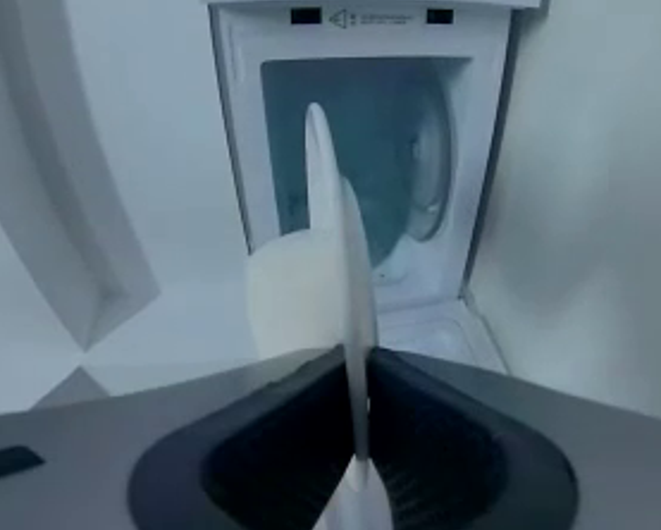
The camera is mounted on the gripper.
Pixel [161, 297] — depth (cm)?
about 84 cm
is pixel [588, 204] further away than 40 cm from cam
no
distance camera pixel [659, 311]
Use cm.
about 18 cm
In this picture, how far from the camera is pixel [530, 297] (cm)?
about 32 cm
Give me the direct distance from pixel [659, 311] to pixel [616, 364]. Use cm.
about 6 cm
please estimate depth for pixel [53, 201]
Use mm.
about 653 mm
